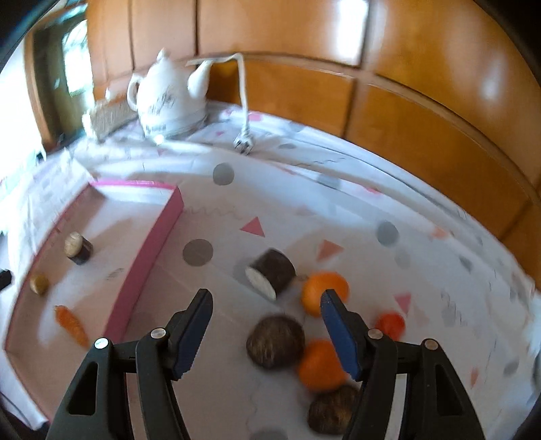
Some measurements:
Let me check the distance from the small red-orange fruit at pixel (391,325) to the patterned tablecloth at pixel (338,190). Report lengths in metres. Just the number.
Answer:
0.165
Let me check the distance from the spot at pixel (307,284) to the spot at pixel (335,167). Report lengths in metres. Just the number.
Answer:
0.206
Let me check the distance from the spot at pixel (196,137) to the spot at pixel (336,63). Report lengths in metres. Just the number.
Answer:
0.289
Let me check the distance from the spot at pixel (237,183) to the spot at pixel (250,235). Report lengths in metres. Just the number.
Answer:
0.082
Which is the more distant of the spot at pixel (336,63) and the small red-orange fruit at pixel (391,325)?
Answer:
spot at pixel (336,63)
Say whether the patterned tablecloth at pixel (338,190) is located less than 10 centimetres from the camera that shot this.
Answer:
No
